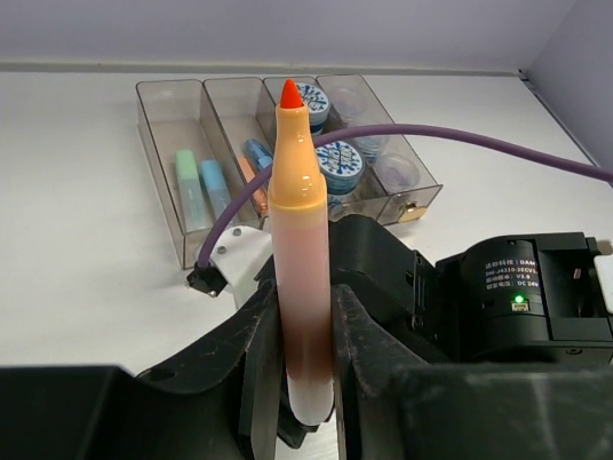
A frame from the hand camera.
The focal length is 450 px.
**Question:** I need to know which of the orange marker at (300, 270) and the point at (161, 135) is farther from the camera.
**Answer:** The point at (161, 135).

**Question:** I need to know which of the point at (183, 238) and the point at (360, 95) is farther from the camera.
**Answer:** The point at (360, 95).

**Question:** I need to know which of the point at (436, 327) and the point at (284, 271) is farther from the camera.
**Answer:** The point at (436, 327).

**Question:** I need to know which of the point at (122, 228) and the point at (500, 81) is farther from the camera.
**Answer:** The point at (500, 81).

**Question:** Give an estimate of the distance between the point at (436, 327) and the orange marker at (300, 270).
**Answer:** 13.7 cm.

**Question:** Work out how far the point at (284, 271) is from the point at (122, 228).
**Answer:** 41.2 cm.

